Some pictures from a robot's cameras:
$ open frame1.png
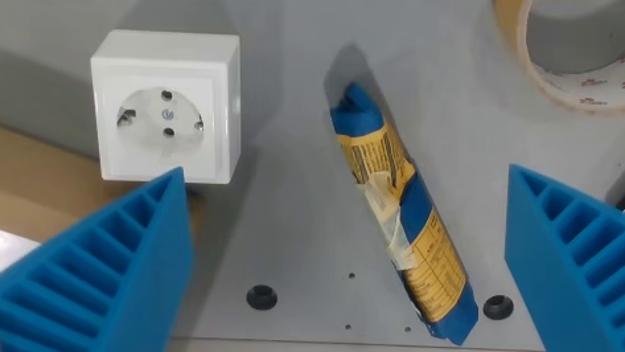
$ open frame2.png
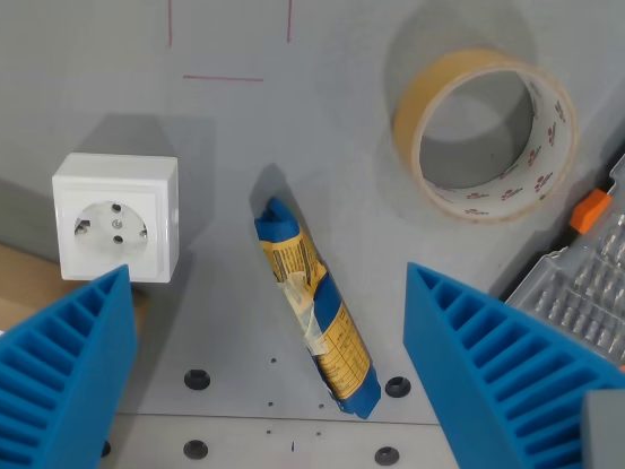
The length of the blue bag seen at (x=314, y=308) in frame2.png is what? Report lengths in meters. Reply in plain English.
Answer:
close to 0.157 metres
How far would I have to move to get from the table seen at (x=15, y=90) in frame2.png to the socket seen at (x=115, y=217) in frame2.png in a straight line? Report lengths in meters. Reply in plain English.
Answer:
That's roughly 0.089 metres.
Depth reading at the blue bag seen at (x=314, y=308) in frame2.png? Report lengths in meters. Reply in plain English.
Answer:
Approximately 0.415 metres.
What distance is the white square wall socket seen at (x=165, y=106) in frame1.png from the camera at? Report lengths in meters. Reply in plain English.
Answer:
0.382 metres.
